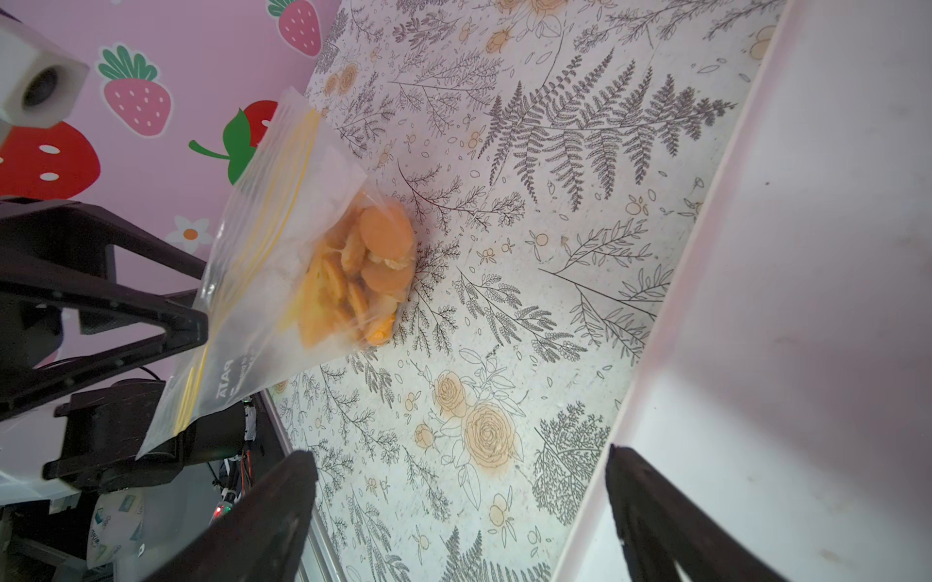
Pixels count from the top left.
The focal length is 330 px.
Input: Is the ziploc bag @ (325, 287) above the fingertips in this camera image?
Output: yes
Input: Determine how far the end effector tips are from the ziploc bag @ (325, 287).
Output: 0.175 m
